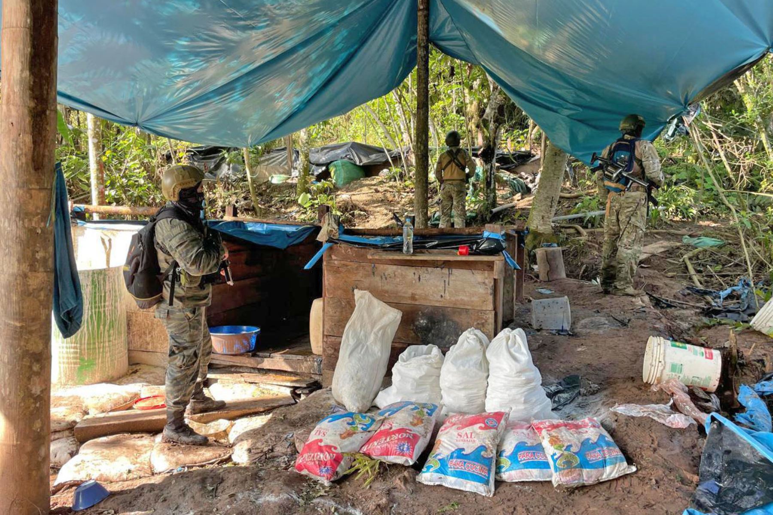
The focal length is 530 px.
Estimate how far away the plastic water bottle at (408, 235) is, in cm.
409.4
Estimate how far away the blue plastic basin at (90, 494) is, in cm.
292.8
